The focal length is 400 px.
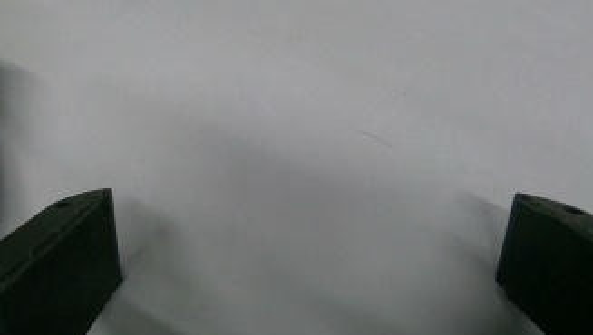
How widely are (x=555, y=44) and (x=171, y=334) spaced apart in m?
0.15

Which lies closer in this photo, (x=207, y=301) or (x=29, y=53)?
(x=207, y=301)

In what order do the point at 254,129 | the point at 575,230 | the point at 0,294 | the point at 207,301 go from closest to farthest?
the point at 0,294 → the point at 575,230 → the point at 207,301 → the point at 254,129

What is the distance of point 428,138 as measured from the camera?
0.12 m

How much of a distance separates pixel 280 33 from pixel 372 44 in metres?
0.03

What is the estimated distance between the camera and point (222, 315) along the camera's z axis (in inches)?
3.79

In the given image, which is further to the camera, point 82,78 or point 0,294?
point 82,78

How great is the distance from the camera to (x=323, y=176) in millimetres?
114

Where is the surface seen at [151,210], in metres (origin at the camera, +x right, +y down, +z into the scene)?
(-0.040, 0.012, 0.106)

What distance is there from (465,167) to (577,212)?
1.61 inches

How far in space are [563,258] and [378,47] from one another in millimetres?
87

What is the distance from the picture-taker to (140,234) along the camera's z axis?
4.06 inches

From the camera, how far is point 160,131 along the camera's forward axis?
4.62 inches

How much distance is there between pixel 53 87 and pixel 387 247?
0.373 feet

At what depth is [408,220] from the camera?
11.0 cm

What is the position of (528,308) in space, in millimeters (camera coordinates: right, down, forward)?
(46, 28, 82)

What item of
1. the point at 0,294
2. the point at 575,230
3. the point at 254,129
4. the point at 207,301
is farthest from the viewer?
the point at 254,129

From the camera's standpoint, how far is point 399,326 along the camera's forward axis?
0.10m

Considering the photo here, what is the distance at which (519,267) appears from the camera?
8.4 centimetres

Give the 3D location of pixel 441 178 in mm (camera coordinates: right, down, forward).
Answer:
(41, 3, 117)

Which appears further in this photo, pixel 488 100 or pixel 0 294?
pixel 488 100

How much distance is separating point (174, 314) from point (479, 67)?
121 mm

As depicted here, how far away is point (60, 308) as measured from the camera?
6.0 centimetres
